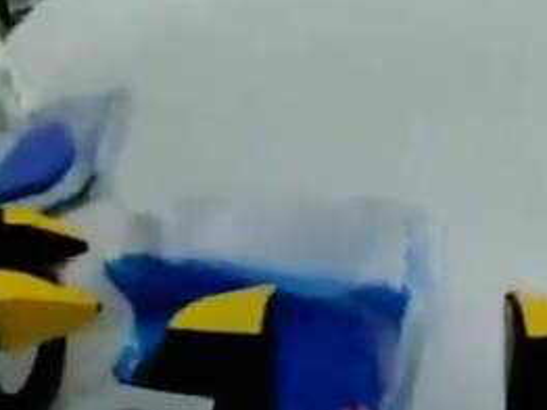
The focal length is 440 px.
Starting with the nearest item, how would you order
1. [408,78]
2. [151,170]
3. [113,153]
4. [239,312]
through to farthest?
[239,312] < [408,78] < [151,170] < [113,153]

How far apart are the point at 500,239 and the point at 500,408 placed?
0.073 metres

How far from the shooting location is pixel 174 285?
6.80 inches

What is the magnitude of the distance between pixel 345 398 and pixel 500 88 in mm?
178

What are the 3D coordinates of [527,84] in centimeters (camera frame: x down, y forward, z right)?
(-6.2, 20.4, 13.7)

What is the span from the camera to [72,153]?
12.60 inches

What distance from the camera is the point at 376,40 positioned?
0.276 m

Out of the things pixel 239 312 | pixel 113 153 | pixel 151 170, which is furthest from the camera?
pixel 113 153

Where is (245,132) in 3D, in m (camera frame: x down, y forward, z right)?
(-0.044, 0.271, -0.018)

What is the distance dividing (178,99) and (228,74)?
0.141 feet

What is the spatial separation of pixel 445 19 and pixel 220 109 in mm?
166

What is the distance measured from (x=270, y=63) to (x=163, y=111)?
3.47 inches

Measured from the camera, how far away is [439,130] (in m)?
0.213

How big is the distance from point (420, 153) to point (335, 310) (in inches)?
3.98

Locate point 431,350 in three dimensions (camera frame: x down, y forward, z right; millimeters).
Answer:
(59, 158, 57)

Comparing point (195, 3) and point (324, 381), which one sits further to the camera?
point (195, 3)

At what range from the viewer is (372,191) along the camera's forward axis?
0.210m

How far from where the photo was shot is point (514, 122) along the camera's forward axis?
0.643 ft

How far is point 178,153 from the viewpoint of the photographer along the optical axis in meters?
0.284

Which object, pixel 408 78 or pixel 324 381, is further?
pixel 408 78

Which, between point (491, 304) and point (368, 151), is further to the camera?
point (368, 151)

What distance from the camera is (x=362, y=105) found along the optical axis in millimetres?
245

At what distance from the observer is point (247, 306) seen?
108mm
